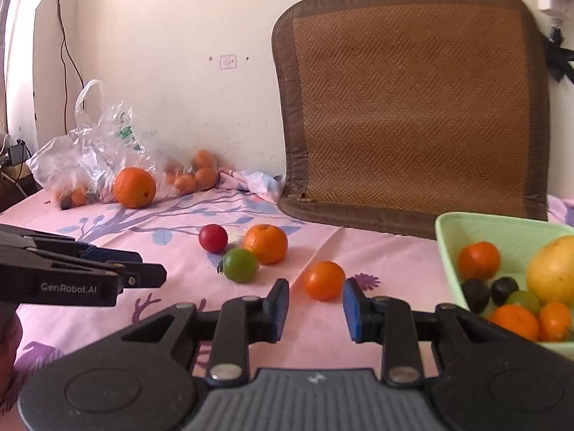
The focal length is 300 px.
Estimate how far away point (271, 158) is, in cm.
49.5
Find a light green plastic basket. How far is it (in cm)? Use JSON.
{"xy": [459, 229], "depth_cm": 25.3}
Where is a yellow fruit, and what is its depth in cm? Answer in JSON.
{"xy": [560, 271], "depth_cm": 16.3}
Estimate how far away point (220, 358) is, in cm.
6.1
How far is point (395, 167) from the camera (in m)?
0.411
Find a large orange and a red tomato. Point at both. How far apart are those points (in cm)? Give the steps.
Large orange: at (264, 240), depth ≈ 26.7 cm
Red tomato: at (212, 236), depth ≈ 28.5 cm
Offset across the image ≈ 5.5 cm
Depth offset = 28.5 - 26.7 = 1.8 cm
Distance = sqrt(offset across the image^2 + depth offset^2) = sqrt(5.5^2 + 1.8^2) = 5.8 cm
